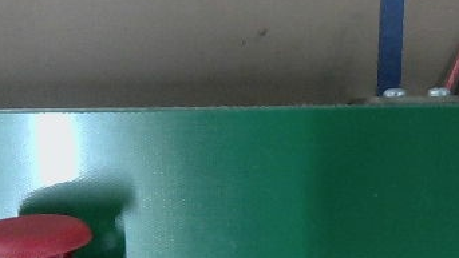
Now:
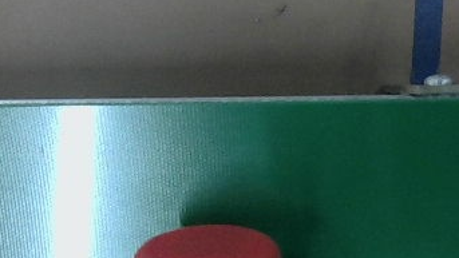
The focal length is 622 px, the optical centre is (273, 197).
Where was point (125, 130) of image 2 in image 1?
[127, 135]
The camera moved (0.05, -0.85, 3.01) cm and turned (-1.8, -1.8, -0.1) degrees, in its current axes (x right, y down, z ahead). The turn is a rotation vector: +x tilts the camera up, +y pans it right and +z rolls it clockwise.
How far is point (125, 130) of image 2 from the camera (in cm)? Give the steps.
In image 1: (127, 135)
Lens distortion: small
Without the rotation = (127, 135) rotated by (1.8, 1.8, 0.1) degrees = (147, 115)
Parallax in x = 147 − 125 = 22 px
Pixels from centre = 147 − 273 = -126 px
Depth = (focal length × move right − pixels from centre × move ahead) / parallax = (622 × 0.05 − (-126) × 3.01) / 22 = (31.1 − (-379.26)) / 22 = 410.36 / 22 = 18.7 cm
